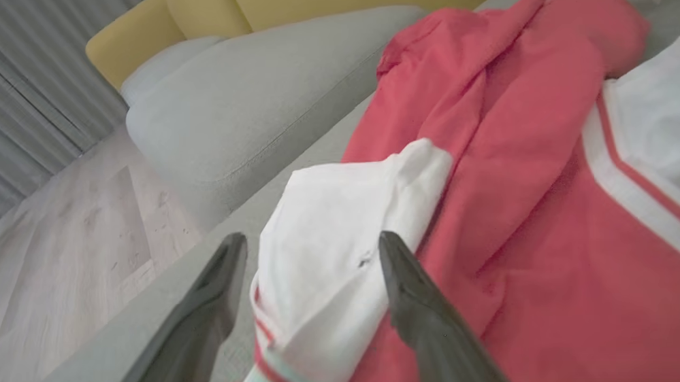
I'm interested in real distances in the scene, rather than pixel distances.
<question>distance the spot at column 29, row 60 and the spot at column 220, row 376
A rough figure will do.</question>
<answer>139 inches</answer>
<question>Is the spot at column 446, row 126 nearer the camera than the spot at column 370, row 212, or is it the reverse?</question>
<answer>the spot at column 370, row 212</answer>
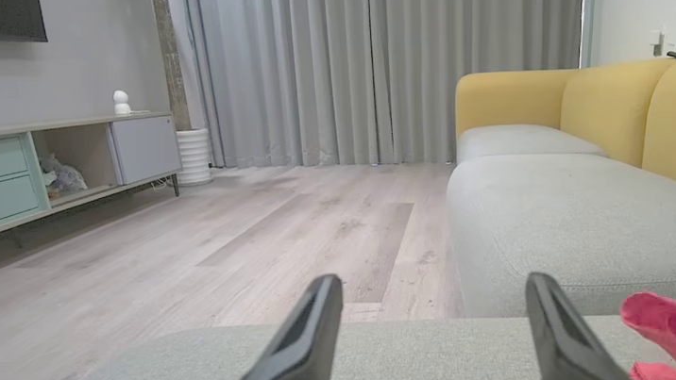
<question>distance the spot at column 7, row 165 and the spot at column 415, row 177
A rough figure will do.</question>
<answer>82 inches</answer>
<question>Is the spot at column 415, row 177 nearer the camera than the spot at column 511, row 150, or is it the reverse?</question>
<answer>the spot at column 511, row 150</answer>
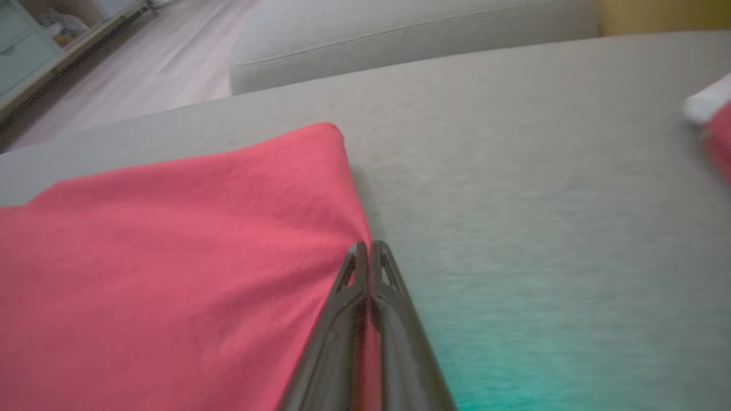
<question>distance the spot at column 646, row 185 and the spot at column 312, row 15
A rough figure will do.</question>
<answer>17 inches</answer>
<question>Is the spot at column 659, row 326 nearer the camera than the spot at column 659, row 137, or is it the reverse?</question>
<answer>the spot at column 659, row 326</answer>
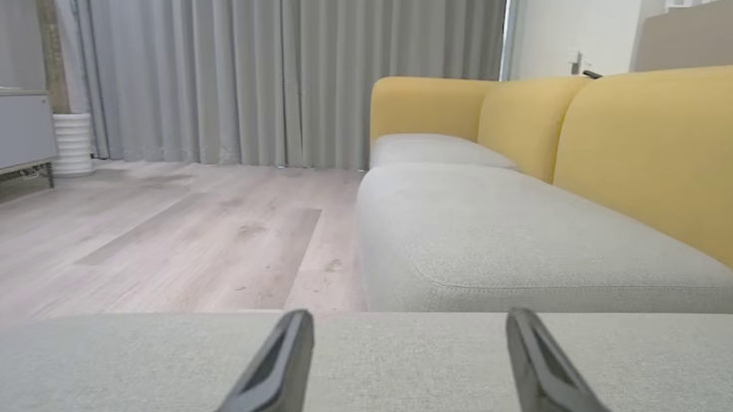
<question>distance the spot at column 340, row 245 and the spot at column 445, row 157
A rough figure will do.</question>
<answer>21 inches</answer>
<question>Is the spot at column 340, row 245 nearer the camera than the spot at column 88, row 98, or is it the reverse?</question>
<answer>the spot at column 340, row 245</answer>
